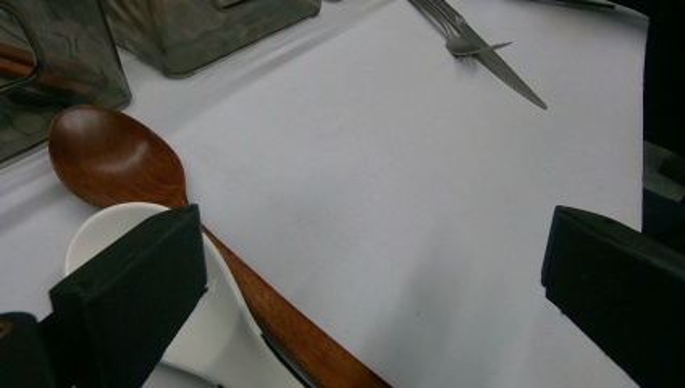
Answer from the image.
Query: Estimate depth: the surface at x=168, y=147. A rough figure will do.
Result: 159 millimetres from the camera.
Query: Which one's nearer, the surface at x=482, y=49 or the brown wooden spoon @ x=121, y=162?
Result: That would be the brown wooden spoon @ x=121, y=162.
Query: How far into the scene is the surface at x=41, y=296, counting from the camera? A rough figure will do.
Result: About 121 millimetres from the camera.
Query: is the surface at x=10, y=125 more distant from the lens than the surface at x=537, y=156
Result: no
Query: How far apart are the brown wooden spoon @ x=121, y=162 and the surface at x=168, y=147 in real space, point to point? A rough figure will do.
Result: Just about 20 millimetres.
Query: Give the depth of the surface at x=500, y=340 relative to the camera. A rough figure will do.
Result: Depth: 138 millimetres.
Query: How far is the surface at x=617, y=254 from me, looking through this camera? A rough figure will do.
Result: 64 millimetres or so.
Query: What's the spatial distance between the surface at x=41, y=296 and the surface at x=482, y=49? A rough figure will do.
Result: They're about 319 millimetres apart.
